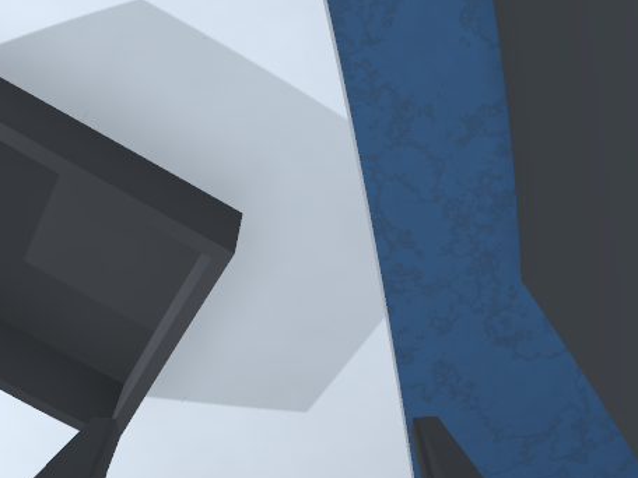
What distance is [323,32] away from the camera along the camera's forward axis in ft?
0.936

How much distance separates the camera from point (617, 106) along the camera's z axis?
2.096ft

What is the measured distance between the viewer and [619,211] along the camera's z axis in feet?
2.283

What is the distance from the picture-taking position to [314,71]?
0.293 m

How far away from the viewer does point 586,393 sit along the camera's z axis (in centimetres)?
136.4

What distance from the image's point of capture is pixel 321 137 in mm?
307

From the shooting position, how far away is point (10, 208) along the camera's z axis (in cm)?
31.1

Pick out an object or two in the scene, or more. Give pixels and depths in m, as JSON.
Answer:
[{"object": "bin", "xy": [37, 248], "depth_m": 0.321}]
